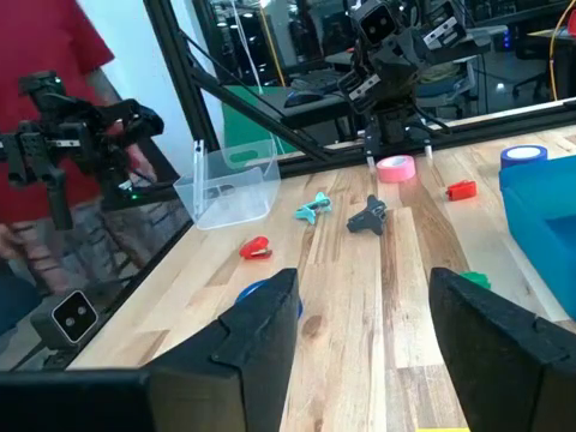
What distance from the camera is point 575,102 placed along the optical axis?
0.676 metres

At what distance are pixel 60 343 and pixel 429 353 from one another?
0.359 m

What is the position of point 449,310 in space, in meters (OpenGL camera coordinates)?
(0.038, -0.022, -0.087)

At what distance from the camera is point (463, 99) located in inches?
121.21

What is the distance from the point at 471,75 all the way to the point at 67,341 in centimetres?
337.5

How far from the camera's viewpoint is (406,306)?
13.61 inches

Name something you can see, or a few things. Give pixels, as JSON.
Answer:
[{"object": "red shirt", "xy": [13, 72]}]

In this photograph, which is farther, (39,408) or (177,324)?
(177,324)

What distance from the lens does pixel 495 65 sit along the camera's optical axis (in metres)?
3.008

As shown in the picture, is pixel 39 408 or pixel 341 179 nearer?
pixel 39 408

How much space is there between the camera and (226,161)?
2.592 ft

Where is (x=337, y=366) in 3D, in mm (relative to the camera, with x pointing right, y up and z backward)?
(41, -121, -308)

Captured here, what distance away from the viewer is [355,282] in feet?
1.320

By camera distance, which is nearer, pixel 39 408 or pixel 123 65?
pixel 39 408

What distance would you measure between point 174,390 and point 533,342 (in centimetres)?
5.6

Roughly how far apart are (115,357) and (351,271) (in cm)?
25.3

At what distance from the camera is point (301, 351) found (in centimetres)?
33.6

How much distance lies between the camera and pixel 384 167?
620 mm
